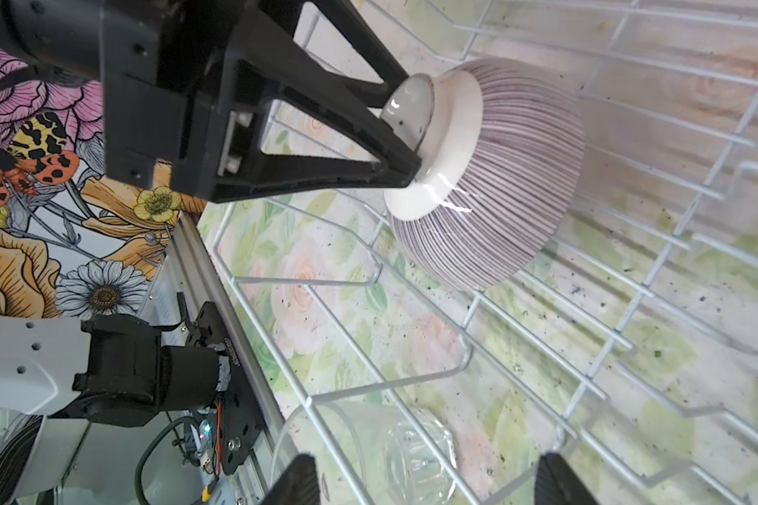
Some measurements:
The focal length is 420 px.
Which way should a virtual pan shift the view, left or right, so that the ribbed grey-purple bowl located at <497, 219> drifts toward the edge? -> left
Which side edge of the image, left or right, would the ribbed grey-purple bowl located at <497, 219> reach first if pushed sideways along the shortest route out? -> right
